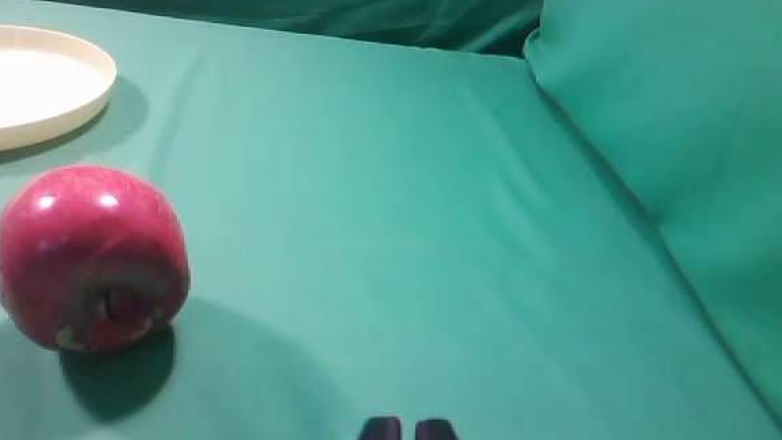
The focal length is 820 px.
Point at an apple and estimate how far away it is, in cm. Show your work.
Location: (89, 256)
Edge pixels: (70, 167), (107, 351)
Span in pixels = sqrt((107 - 70)^2 + (351 - 167)^2) = 188 px
True span ≈ 6.1 cm
Distance from the camera = focal length * true span / span in pixels = 820 * 6.1 / 188 = 26.6 cm
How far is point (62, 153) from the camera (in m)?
0.401
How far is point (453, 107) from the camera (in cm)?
54.2
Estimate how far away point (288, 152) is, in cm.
44.8
